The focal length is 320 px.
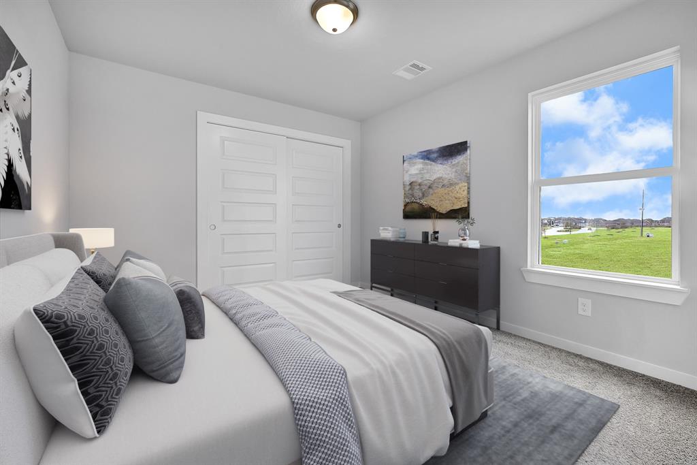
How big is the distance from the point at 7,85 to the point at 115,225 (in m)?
1.87

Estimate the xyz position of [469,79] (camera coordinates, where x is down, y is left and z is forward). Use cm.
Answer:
(-166, -131, 341)

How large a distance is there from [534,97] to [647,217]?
4.51 feet

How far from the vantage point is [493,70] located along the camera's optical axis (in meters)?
3.19

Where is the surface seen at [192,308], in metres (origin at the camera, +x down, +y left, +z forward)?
(0.35, 0.71, 1.43)

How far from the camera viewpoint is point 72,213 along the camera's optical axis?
3016mm

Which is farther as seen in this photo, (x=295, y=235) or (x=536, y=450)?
(x=295, y=235)

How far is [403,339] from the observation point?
136 centimetres

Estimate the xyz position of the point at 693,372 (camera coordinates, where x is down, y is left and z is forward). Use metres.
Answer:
(0.91, -2.26, 2.06)

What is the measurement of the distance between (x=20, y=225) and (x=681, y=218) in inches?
164

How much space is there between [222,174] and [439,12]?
9.18 ft

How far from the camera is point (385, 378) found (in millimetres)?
1170

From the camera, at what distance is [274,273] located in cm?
424

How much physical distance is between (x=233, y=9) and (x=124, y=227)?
2.33 metres

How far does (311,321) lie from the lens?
1613 mm

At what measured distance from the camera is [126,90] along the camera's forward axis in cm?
323

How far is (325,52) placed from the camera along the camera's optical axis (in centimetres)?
296

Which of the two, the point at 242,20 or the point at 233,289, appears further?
the point at 242,20

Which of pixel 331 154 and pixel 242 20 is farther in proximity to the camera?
pixel 331 154

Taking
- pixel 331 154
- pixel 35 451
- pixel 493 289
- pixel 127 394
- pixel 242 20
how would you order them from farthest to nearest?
pixel 331 154 → pixel 493 289 → pixel 242 20 → pixel 127 394 → pixel 35 451

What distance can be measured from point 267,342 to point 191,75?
11.0ft

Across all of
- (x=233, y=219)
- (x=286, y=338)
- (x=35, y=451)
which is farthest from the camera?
(x=233, y=219)

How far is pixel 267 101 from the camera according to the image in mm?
4090
